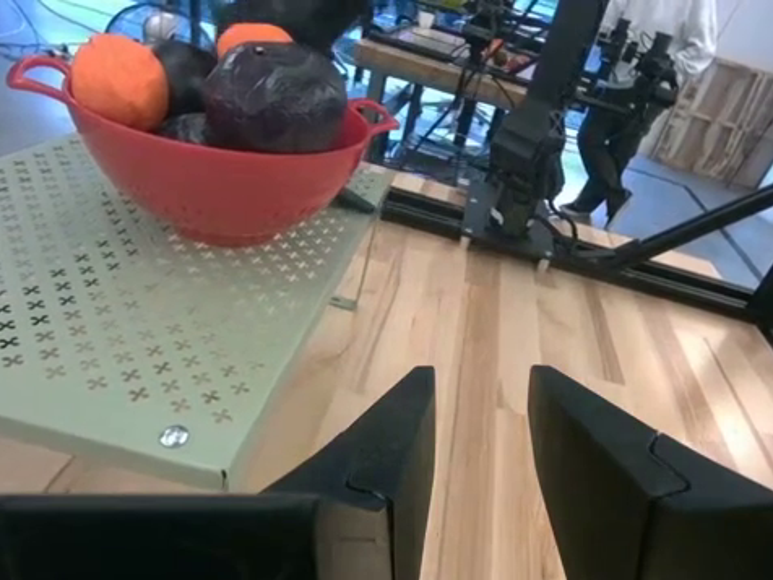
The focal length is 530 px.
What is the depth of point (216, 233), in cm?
27.8
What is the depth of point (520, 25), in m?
1.992
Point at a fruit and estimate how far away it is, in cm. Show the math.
Location: (273, 101)
Endpoints: (203, 98), (346, 98)
Apparent size = 346 - 203 = 143 px
Physical size: about 6.3 cm
Distance = focal length * physical size / apparent size = 530 * 6.3 / 143 = 23.3 cm
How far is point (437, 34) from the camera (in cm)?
222.9
